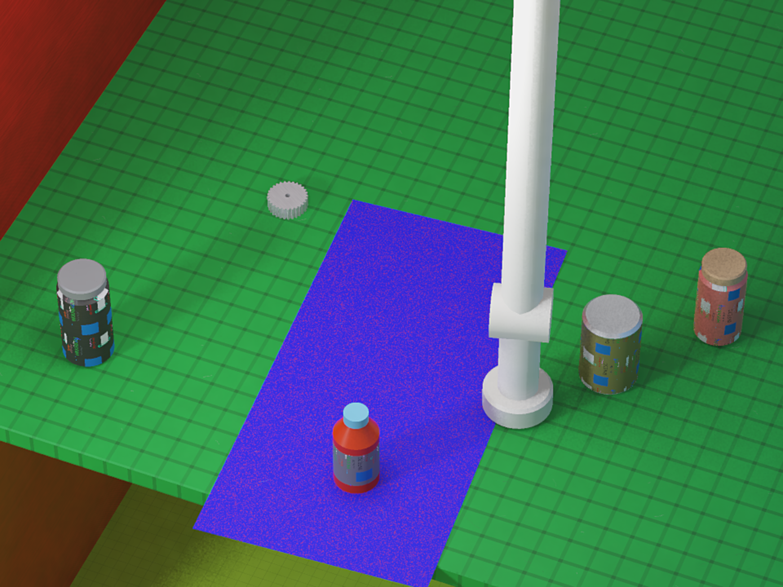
The distance from the camera to the can at (610,344) is 3.96 meters.
The range from the camera to the gear at (287,200) is 4.24 meters.
Seen from the camera, the jar at (85,312) lies at a depth of 3.98 meters.
Seen from the camera, the spot at pixel (86,284) lies at a depth of 3.97 meters.
